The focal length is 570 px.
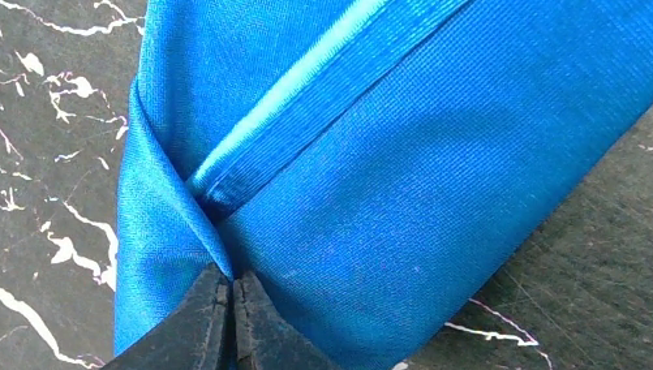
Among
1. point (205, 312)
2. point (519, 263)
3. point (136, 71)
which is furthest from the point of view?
point (136, 71)

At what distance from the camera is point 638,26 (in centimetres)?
10.8

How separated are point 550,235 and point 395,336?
4.0cm

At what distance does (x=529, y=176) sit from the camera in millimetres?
118

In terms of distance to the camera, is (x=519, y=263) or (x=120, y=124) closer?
(x=519, y=263)

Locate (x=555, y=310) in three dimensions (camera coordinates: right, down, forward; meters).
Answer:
(0.048, 0.027, 0.127)

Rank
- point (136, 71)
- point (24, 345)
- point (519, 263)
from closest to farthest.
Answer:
point (519, 263), point (136, 71), point (24, 345)

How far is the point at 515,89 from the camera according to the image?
0.113 metres

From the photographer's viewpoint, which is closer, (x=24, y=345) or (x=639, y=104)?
(x=639, y=104)

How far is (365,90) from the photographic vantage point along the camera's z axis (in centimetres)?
11.8

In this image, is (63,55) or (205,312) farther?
(63,55)

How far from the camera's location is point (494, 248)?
123 millimetres

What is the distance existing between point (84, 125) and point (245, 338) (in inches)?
4.11

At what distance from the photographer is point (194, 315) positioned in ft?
0.335

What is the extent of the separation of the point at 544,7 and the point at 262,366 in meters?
0.081

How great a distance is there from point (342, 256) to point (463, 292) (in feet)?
0.089

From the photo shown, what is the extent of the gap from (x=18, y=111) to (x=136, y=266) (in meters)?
0.080

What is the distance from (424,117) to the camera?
0.383ft

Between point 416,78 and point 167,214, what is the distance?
6.4 centimetres

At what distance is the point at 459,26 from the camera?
11.2 cm

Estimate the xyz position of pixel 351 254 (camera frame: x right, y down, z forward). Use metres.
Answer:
(0.005, 0.016, 0.128)

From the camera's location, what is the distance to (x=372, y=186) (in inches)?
4.85

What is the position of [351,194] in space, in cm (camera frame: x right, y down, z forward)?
(0.5, 0.2, 12.5)
